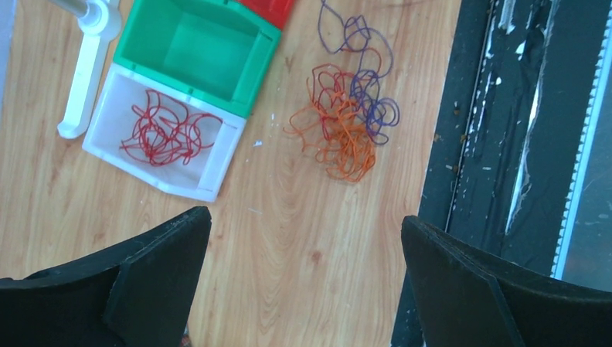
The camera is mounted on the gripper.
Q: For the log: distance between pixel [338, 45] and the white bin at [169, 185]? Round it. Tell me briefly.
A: Straight line: 11 inches.
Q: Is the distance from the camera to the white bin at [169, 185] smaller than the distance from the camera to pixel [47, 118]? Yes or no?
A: Yes.
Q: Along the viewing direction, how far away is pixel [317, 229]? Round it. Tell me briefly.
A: The camera is 17 inches from pixel [317, 229].
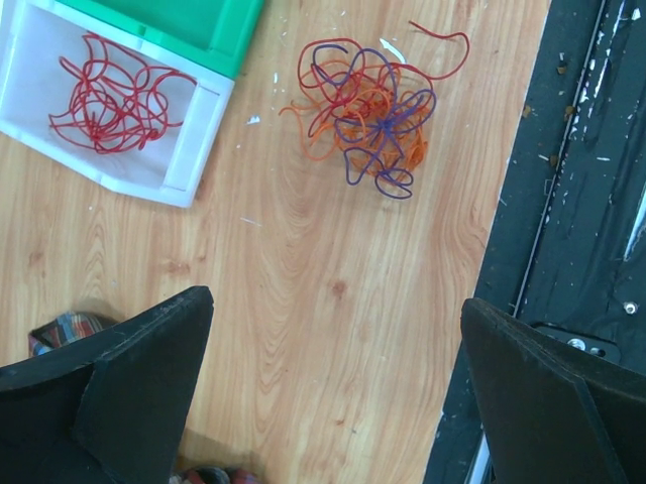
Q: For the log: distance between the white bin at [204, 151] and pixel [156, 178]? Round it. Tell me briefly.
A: Straight line: 2 inches.
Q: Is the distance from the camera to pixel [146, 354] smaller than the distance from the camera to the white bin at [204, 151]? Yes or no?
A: Yes.
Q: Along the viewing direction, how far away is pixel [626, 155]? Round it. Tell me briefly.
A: The camera is 13 inches from pixel [626, 155].
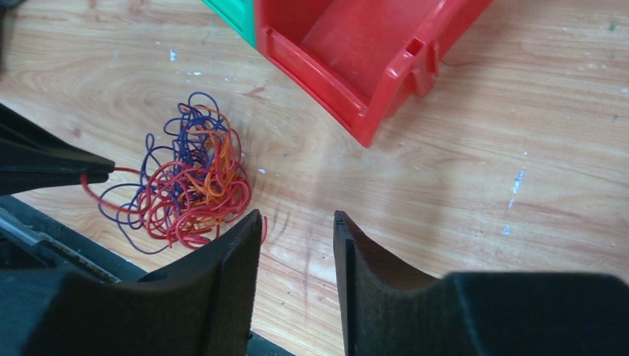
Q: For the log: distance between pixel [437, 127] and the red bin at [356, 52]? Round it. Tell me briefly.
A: Straight line: 3 inches.
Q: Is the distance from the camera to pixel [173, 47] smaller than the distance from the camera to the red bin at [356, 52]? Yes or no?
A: No.
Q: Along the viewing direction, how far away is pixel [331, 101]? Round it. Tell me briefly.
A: The camera is 9 inches from pixel [331, 101].
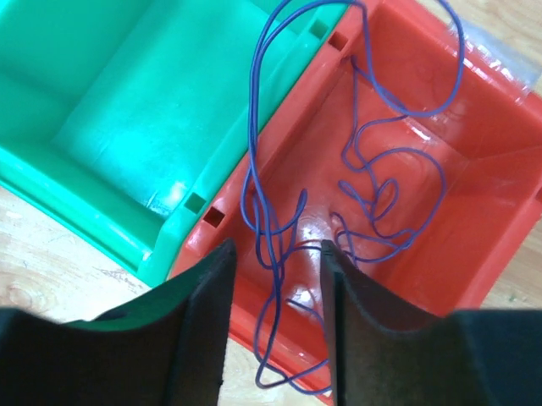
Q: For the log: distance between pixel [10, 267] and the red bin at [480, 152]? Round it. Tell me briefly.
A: Straight line: 11 inches.
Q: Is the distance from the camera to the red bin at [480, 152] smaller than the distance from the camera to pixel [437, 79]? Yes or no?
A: No.
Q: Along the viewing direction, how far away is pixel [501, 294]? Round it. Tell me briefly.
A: The camera is 9 inches from pixel [501, 294].
